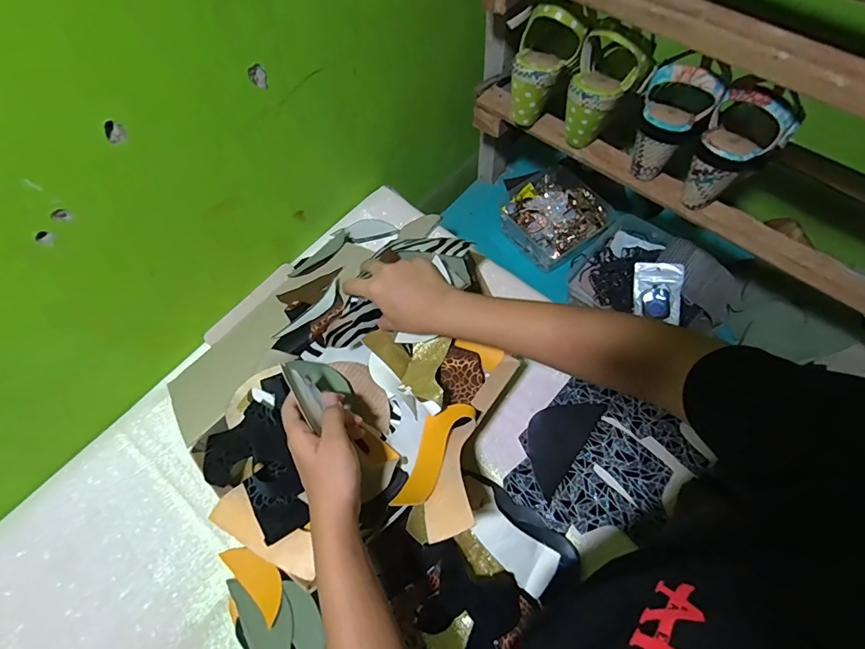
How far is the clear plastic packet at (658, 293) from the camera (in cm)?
71.9
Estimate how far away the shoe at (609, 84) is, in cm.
56.6
